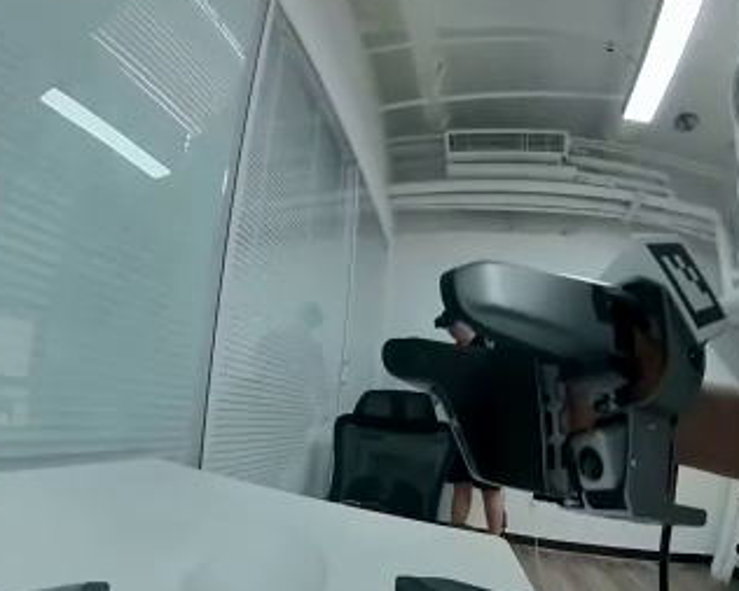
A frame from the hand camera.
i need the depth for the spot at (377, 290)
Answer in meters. Roughly 2.589 m
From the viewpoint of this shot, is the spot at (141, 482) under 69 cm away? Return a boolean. True
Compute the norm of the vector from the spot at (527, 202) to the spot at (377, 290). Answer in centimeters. Roughly 135.8 cm
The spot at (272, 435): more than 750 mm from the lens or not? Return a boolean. True
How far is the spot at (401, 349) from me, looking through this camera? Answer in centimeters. Roughly 21.9 cm
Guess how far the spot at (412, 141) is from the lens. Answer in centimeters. Roughly 301.5 cm
